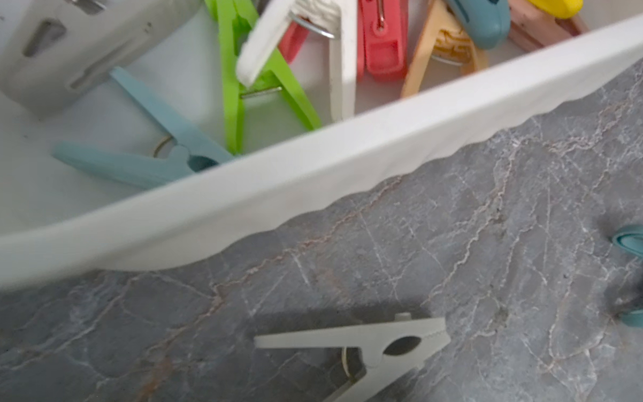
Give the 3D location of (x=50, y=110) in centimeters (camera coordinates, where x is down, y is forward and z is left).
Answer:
(-2.3, 12.3, 7.4)

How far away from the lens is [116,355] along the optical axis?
10.9cm

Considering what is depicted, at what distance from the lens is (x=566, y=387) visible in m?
0.10

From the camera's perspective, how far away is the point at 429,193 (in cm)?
12.4

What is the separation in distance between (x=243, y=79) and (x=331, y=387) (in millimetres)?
88

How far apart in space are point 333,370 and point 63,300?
7.6 centimetres

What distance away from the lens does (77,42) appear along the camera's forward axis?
0.12m

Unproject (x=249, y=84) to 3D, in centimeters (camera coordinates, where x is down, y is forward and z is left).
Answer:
(-3.1, 11.3, 1.9)

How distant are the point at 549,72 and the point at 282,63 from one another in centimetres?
8.0

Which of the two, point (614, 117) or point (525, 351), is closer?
point (525, 351)

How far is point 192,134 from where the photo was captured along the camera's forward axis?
0.11 meters

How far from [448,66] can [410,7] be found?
0.03 m

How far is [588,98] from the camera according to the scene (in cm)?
13.7

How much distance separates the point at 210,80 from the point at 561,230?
134 mm

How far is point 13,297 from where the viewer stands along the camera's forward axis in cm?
11.4

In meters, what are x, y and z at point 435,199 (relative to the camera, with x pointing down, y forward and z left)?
(0.000, 0.123, -0.041)

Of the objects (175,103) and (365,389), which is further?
(175,103)

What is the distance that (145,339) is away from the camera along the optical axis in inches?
4.35

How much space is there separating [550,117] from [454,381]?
0.343ft

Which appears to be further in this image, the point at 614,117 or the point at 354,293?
the point at 614,117

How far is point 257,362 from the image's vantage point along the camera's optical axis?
10.8 centimetres
